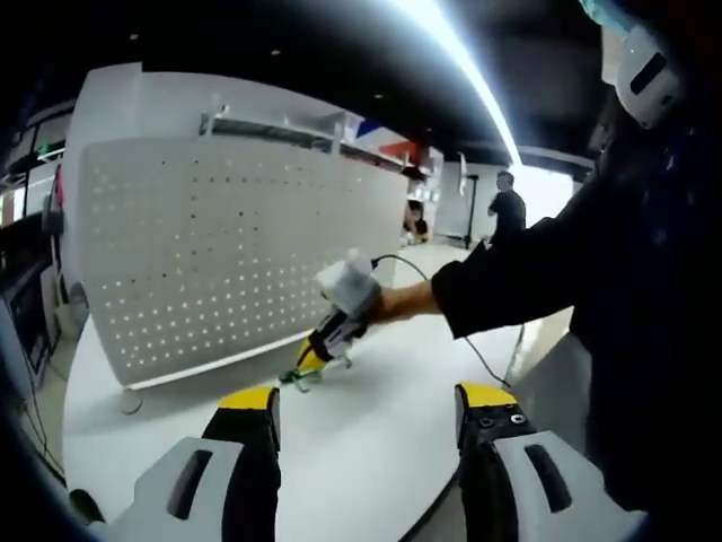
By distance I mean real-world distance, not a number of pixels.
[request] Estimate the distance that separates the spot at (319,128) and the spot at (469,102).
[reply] Roughly 86.9 inches.
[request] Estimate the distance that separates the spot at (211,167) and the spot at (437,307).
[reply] Roughly 15.3 inches.
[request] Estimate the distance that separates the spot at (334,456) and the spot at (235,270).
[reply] Roughly 11.9 inches.
